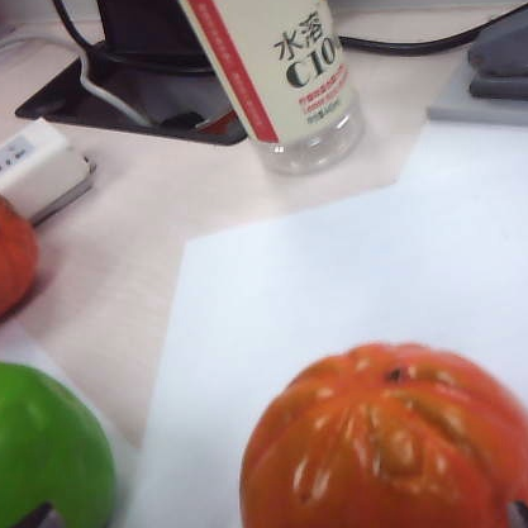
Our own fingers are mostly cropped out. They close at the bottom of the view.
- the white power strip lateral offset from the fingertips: Left 175 millimeters.
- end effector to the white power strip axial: 265 millimeters.
